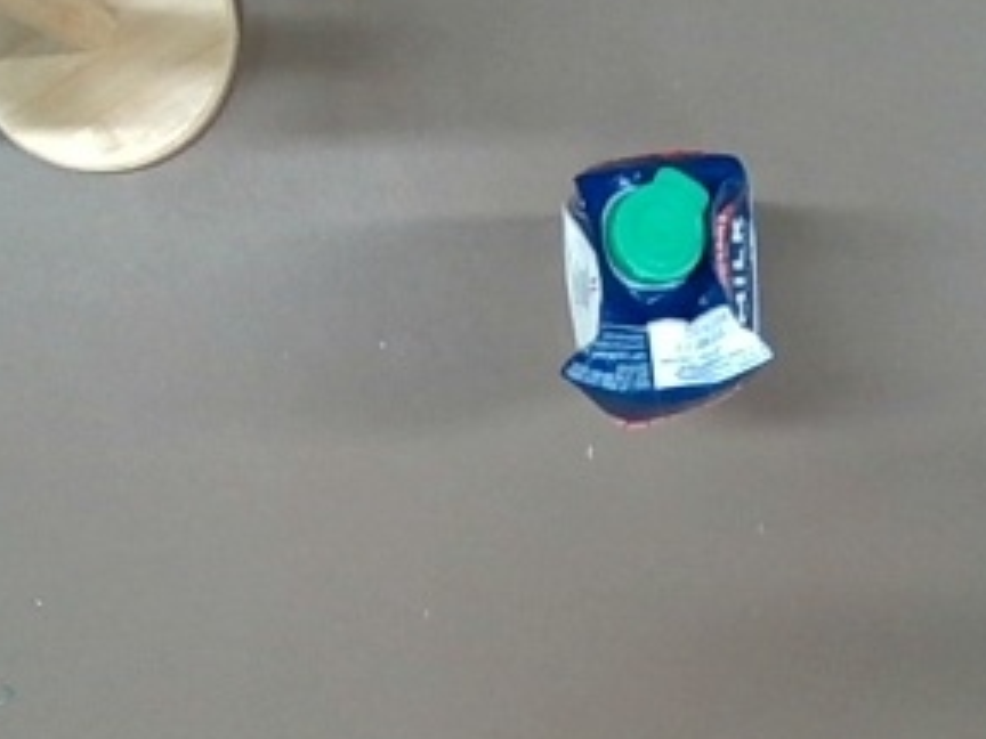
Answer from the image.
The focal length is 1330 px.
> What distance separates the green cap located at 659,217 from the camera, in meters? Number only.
0.409
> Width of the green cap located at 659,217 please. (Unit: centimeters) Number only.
3.2
